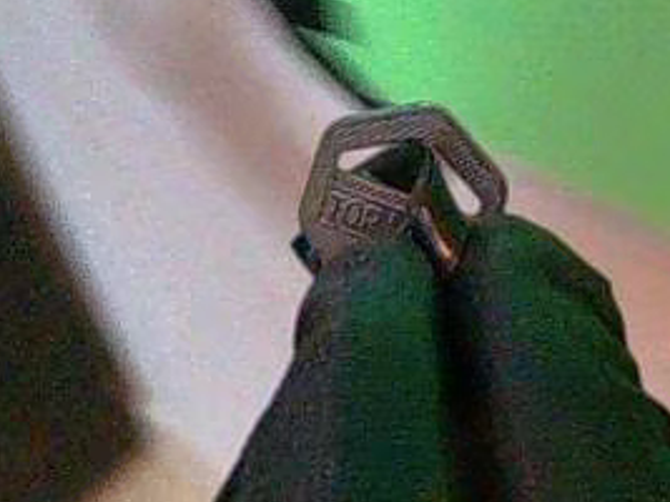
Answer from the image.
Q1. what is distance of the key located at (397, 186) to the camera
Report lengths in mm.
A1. Its depth is about 103 millimetres.

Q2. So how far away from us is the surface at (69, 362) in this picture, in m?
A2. 0.792 metres.

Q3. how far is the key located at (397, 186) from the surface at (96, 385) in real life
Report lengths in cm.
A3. It comes to 75.0 centimetres.

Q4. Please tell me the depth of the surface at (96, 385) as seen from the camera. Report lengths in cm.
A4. Estimated at 81.8 centimetres.

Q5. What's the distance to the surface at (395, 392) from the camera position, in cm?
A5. The depth is 6.9 centimetres.

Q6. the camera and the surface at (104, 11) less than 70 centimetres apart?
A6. yes

